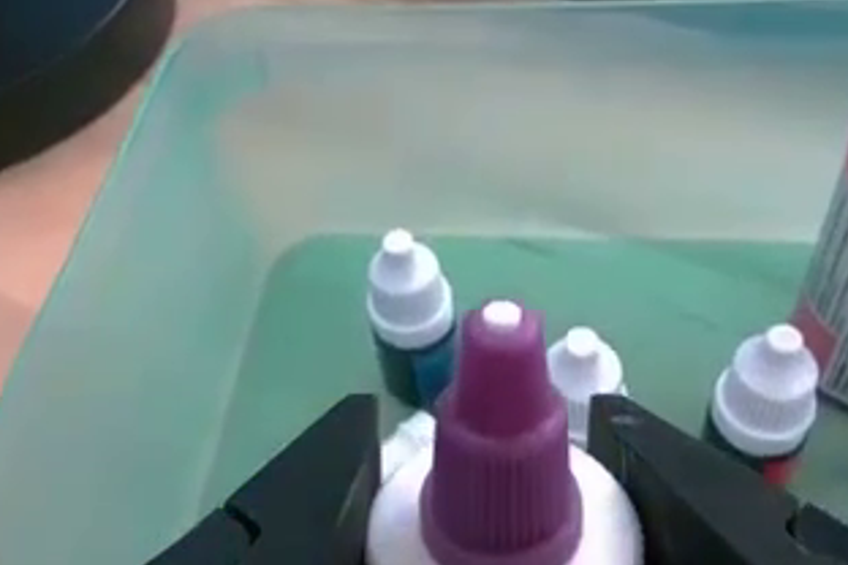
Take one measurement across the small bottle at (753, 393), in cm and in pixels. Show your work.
Actual size ≈ 1.8 cm
Opposite edges: (713, 393), (816, 393)
Apparent size = 816 − 713 = 103 px
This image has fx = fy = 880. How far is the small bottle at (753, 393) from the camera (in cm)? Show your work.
Depth = focal length × actual size ÷ apparent size = 880 × 1.8 ÷ 103 = 15.4 cm
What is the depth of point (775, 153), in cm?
23.4
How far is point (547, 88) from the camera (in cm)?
22.9
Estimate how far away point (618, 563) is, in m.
0.077
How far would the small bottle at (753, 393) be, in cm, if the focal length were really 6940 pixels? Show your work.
Depth = focal length × actual size ÷ apparent size = 6940 × 1.8 ÷ 103 = 121.3 cm
